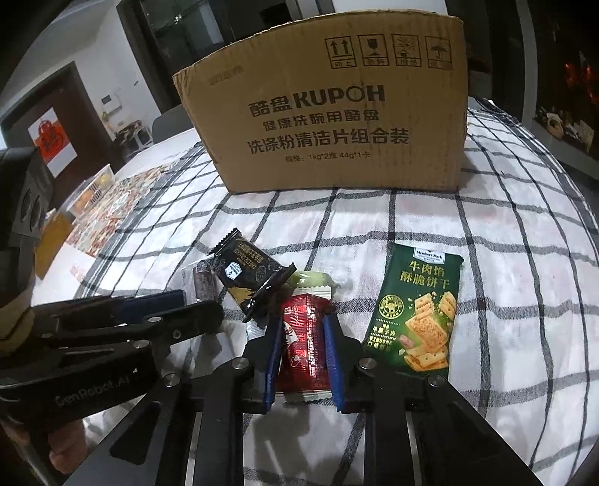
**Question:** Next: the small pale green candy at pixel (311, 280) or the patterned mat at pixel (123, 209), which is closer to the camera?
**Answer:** It's the small pale green candy.

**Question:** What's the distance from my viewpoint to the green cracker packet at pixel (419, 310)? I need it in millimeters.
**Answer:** It's roughly 108 millimeters from the lens.

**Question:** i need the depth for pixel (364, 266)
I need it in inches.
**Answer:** I'd say 5.8 inches.

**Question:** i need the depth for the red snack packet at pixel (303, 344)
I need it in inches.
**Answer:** The red snack packet at pixel (303, 344) sits about 4.2 inches away.

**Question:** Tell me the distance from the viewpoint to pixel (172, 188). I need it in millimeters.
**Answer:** I'd estimate 326 millimeters.

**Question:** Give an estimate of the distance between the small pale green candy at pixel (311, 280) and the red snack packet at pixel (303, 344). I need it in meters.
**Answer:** ~0.039 meters

